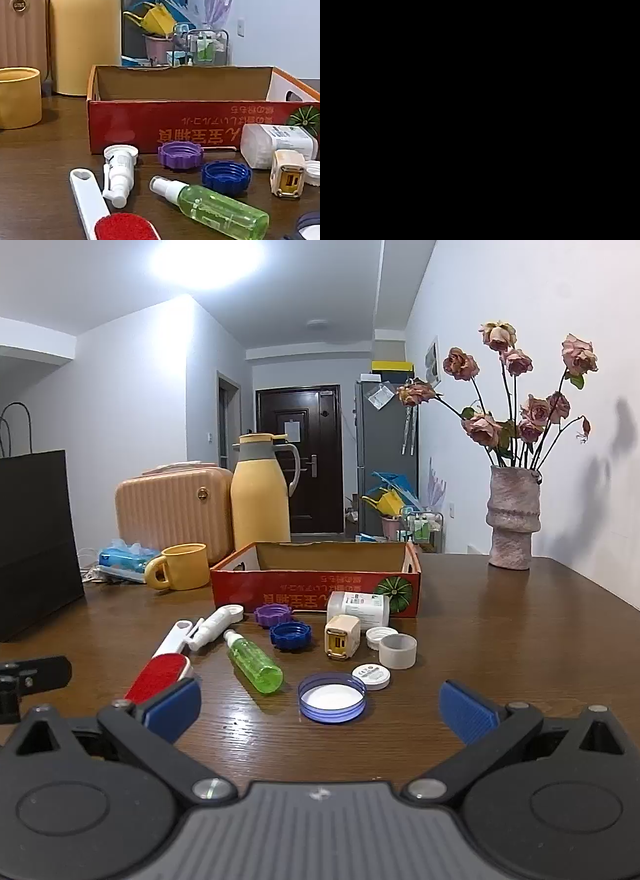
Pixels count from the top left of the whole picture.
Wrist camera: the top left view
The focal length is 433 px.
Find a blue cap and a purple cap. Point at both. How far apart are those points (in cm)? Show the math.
Blue cap: pixel (226, 177), depth ≈ 47.4 cm
Purple cap: pixel (180, 154), depth ≈ 52.7 cm
Gap in the image plane ≈ 5.2 cm
Depth gap = 52.7 - 47.4 = 5.3 cm
Straight-line distance = sqrt(gap in the image plane^2 + depth gap^2) = sqrt(5.2^2 + 5.3^2) = 7.4 cm
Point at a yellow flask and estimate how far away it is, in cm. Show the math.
Location: (85, 15)
Edge pixels: (50, 10), (122, 16)
Apparent size = sqrt((122 - 50)^2 + (16 - 10)^2) = 72 px
Real size ≈ 13.7 cm
Distance from the camera = focal length * real size / apparent size = 433 * 13.7 / 72 = 82.4 cm
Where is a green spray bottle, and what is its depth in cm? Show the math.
Location: (214, 212)
Edge pixels: (201, 224), (214, 192)
Apparent size = sqrt((214 - 201)^2 + (224 - 192)^2) = 35 px
Real size ≈ 3.2 cm
Distance from the camera = focal length * real size / apparent size = 433 * 3.2 / 35 = 39.6 cm
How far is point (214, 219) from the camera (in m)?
0.380
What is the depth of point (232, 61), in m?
2.376
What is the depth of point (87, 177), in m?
0.457
